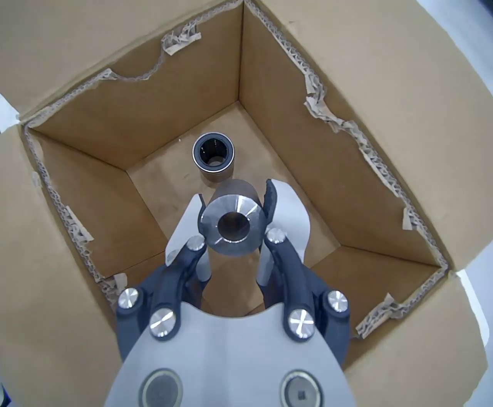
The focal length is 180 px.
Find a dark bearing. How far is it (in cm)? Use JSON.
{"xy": [212, 155], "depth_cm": 26.6}
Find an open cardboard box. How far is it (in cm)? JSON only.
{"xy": [116, 96], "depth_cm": 16.7}
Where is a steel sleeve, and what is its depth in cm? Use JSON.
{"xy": [234, 227], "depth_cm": 10.3}
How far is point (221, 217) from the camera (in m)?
0.10
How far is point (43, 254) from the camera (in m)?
0.12
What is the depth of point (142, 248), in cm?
20.1
